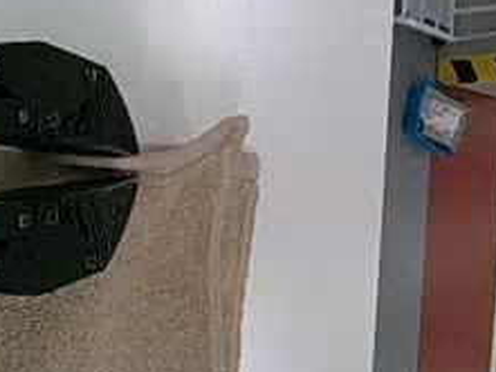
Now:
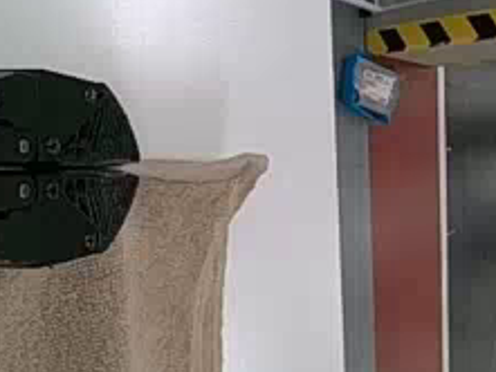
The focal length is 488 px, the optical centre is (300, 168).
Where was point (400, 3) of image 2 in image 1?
[476, 34]
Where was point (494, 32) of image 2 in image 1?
out of view
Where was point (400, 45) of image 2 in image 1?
[472, 77]
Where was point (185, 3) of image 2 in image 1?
[238, 72]
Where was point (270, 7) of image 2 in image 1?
[325, 72]
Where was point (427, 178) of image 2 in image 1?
[488, 214]
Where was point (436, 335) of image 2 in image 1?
out of view
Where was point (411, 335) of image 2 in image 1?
out of view
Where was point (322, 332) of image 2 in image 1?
out of view
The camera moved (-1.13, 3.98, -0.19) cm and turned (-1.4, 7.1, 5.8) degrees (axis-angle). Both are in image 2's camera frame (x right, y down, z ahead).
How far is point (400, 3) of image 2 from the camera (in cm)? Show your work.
Same point in image 1: (476, 34)
Lens distortion: small
Without the rotation = (476, 34) rotated by (1.4, -7.1, -5.8) degrees = (397, 12)
Shift in y = 12 - 3 = 9 px, too small to triangulate
Depth by eye: about 195.1 cm
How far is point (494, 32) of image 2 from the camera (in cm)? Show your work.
Same point in image 1: out of view, so can't triangulate
Depth by eye: about 180.4 cm
